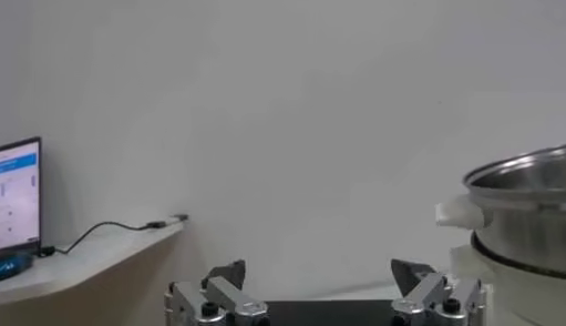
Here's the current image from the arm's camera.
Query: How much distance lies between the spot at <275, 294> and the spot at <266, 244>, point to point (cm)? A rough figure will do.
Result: about 11 cm
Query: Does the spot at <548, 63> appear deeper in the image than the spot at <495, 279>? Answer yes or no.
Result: yes
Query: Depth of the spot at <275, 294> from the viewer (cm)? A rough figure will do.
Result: about 76 cm
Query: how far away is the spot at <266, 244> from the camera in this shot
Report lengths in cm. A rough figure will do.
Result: about 75 cm
